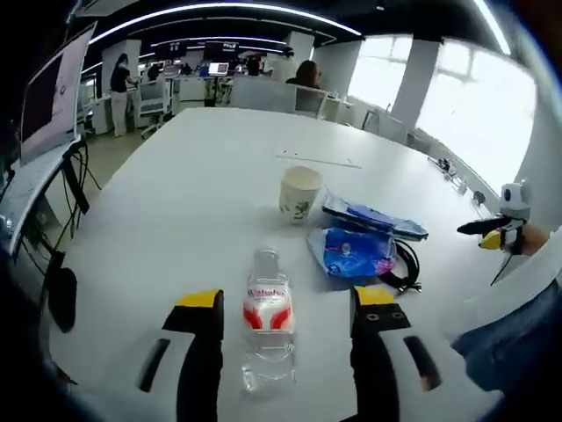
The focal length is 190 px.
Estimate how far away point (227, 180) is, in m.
0.379
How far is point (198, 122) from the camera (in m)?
0.643
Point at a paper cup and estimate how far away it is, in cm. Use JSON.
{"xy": [301, 182], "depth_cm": 28.1}
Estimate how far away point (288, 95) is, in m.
1.115
